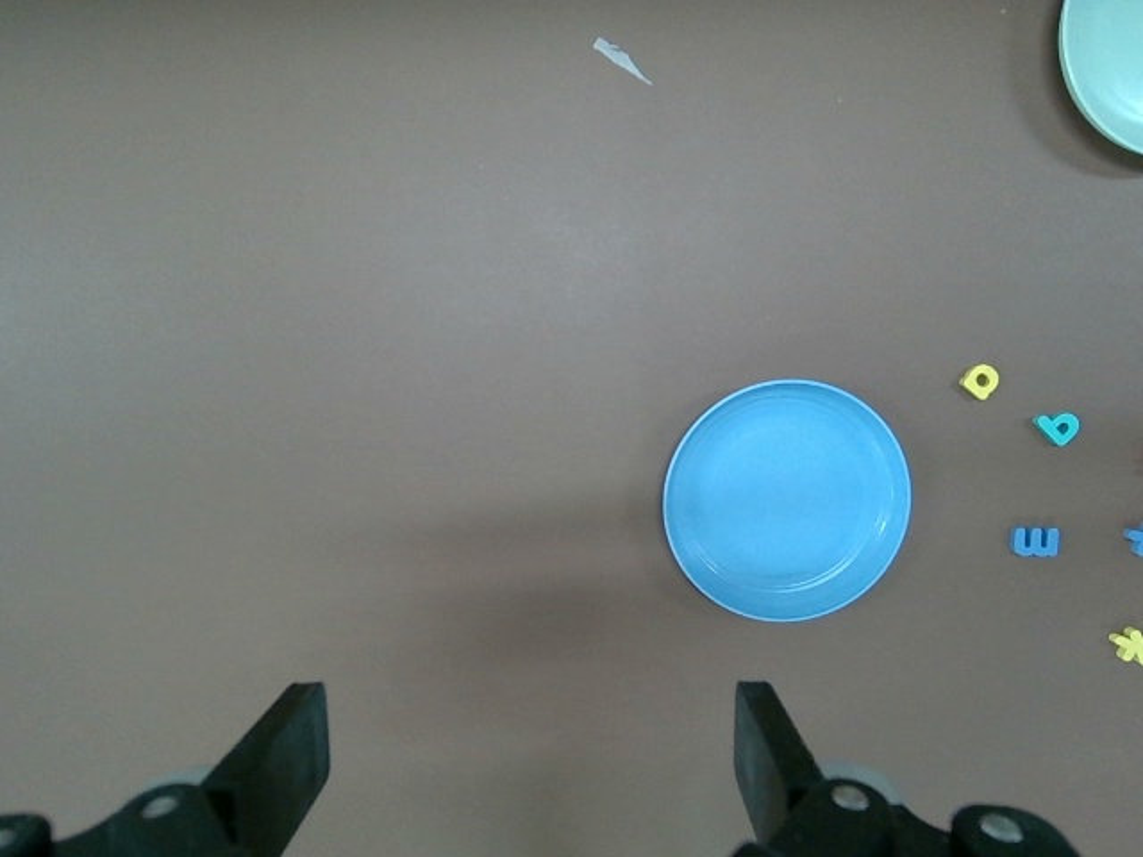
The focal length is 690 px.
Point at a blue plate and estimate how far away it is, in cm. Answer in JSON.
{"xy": [788, 491], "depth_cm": 56.8}
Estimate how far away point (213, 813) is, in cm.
10.4
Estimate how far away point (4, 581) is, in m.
0.587
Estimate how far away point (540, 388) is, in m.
0.564
